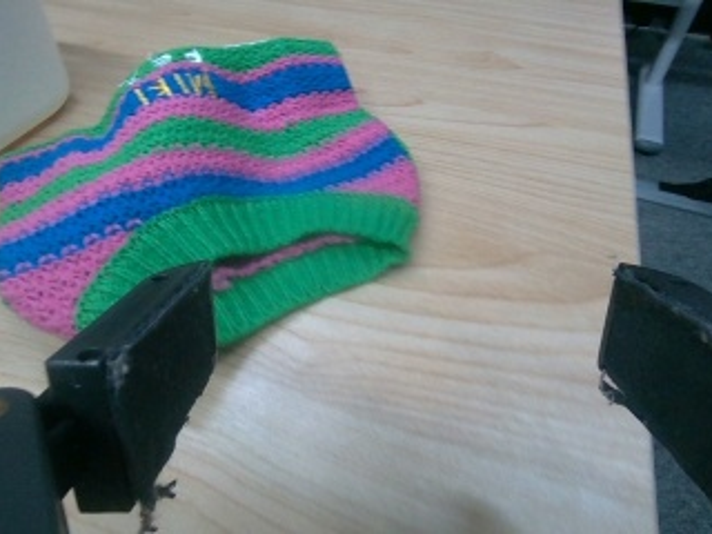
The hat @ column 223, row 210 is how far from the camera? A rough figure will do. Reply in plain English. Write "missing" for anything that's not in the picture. The depth at the hat @ column 223, row 210 is 16 centimetres.
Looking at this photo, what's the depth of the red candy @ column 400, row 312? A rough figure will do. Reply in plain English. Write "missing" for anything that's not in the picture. missing
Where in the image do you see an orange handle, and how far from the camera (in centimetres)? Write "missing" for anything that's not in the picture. missing
